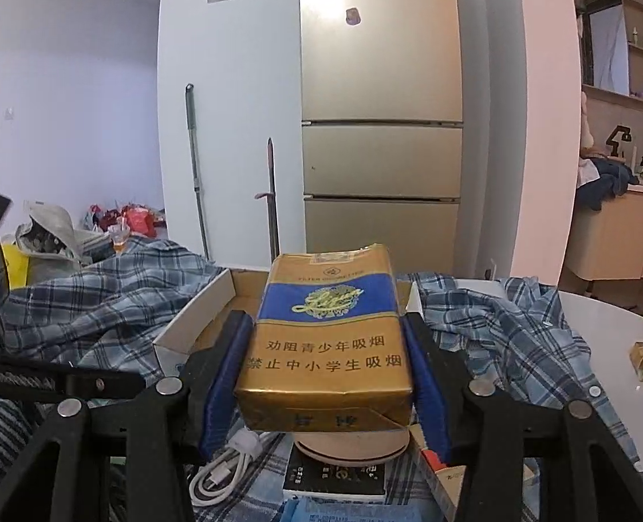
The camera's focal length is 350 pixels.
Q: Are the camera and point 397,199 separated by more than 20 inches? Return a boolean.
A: True
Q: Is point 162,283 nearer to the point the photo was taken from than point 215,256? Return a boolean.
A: True
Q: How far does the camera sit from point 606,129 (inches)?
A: 49.2 inches.
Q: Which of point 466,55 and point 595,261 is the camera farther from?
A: Point 466,55.
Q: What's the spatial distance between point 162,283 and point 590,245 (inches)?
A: 57.4 inches.
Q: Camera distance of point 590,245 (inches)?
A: 43.9 inches.
